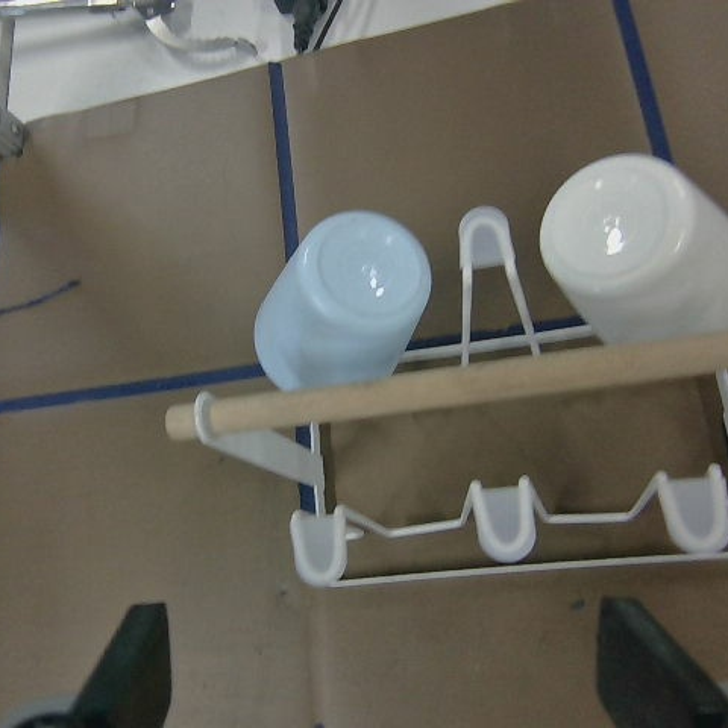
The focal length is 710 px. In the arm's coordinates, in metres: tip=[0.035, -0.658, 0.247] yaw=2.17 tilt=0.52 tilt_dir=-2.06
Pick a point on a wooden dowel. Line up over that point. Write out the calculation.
Wooden dowel: pixel (492, 389)
Where the gripper would land: (472, 615)
Error right in the picture ≈ 0.029 m
Error up in the picture ≈ 0.074 m
Picture right, in the arm's axes = (cos(yaw), sin(yaw)) = (cos(2.17), sin(2.17)) = (-0.564, 0.826)
Picture up, in the arm's axes = (-sin(yaw), cos(yaw)) = (-0.826, -0.564)
Move = error right * picture right + error up * picture up = 0.029 * (-0.564, 0.826) + 0.074 * (-0.826, -0.564) = (-0.077, -0.018) m
New position = tip + move = (0.035, -0.658) + (-0.077, -0.018) = (-0.042, -0.676) m
Length of the move = sqrt((-0.077)^2 + (-0.018)^2) = 0.079 m
Already lined up (within 0.02 m)? 0.079 >= 0.02, so no
